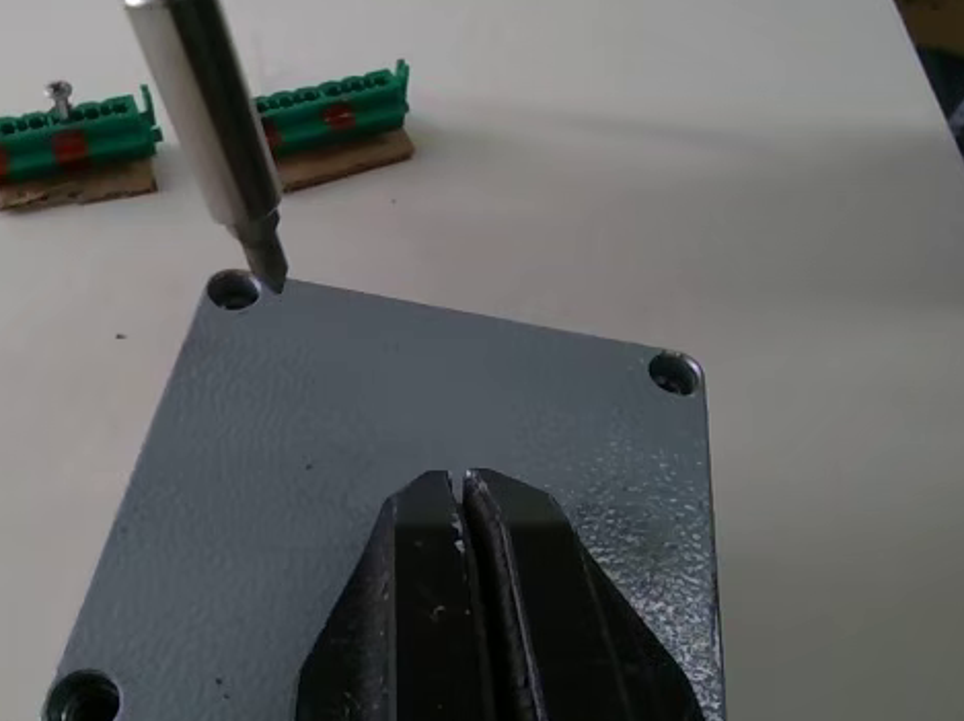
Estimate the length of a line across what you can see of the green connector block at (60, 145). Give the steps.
True size ≈ 1.4 cm
Edges: (53, 112), (65, 168)
Apparent size = √((65 - 53)² + (168 - 112)²) = 57 px
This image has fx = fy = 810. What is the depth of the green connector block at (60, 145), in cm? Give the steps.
Depth = focal length × true size / apparent size = 810 × 1.4 / 57 = 19.9 cm
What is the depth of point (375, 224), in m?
0.213
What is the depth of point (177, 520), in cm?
10.3
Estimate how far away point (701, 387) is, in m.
0.121
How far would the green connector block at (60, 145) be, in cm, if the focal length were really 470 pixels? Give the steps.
Depth = focal length × true size / apparent size = 470 × 1.4 / 57 = 11.5 cm
